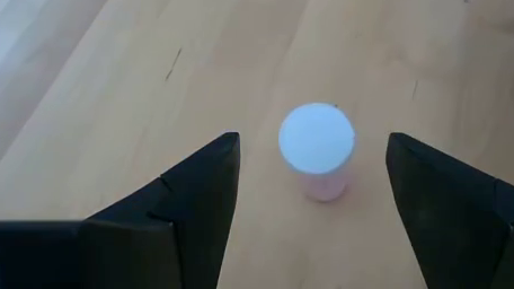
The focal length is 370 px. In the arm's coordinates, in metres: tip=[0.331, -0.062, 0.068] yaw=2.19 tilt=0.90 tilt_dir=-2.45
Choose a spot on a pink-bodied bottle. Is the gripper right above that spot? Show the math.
Pink-bodied bottle: pixel (318, 148)
Going straight down, the gripper lands at: (314, 173)
Error right in the image ≈ 0.003 m
Error up in the image ≈ 0.009 m
Image right, in the arm's axes = (cos(yaw), sin(yaw)) = (cos(2.19), sin(2.19)) = (-0.580, 0.814)
Image up, in the arm's axes = (-sin(yaw), cos(yaw)) = (-0.814, -0.580)
Move = error right · image right + error up · image up = 0.003 · (-0.580, 0.814) + 0.009 · (-0.814, -0.580) = (-0.009, -0.003) m
New position = tip + move = (0.331, -0.062) + (-0.009, -0.003) = (0.322, -0.065) m
Length of the move = √((-0.009)² + (-0.003)²) = 0.009 m
Lined up (within 0.02 m)? 0.009 < 0.02, so yes
